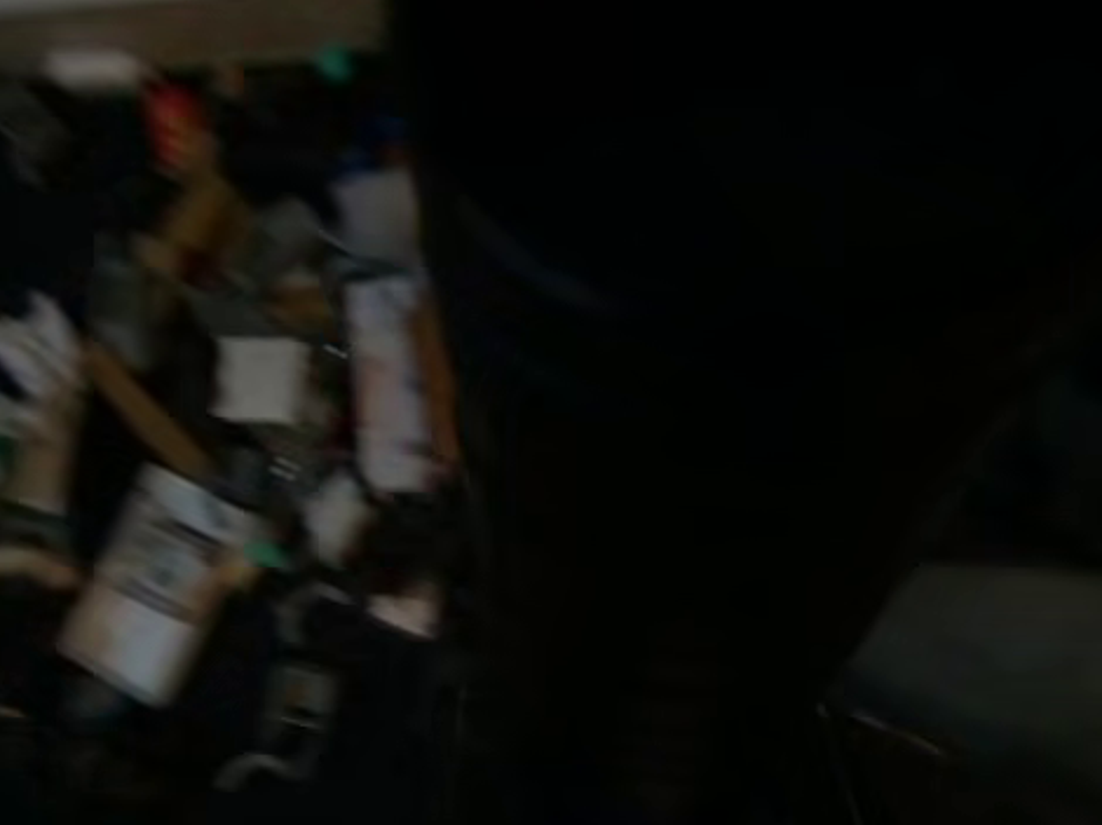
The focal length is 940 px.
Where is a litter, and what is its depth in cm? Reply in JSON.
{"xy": [169, 554], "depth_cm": 70.5}
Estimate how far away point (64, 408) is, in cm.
69.9
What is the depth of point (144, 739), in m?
0.694
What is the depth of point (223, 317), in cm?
71.8
